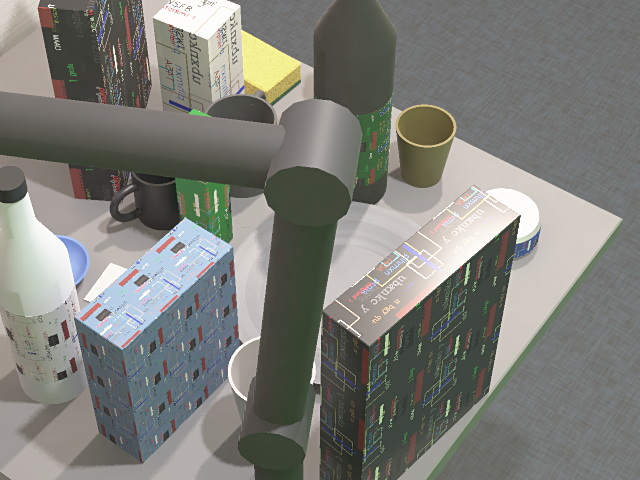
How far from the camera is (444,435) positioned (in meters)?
1.360

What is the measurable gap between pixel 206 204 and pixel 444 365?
1.114ft

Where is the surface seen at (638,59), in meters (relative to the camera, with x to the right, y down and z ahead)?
(0.670, -0.380, 2.806)

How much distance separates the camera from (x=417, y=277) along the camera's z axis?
1135 mm

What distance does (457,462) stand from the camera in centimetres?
216.7

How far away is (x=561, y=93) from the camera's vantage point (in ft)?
8.977

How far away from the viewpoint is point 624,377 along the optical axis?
2.278 metres

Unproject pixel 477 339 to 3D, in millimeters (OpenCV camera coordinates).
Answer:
(151, 95, 1277)

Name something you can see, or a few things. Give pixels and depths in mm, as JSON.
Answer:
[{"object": "cup", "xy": [424, 132], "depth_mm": 1585}]

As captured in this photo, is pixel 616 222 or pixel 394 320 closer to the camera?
pixel 394 320

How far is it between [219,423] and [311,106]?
56.3 centimetres

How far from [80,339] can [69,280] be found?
70mm

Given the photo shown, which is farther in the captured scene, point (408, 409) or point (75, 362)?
point (75, 362)

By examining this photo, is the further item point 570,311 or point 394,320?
point 570,311

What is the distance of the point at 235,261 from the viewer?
4.869 ft

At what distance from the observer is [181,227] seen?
4.206ft

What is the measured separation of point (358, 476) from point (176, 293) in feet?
0.791

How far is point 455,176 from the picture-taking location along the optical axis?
1.596 m
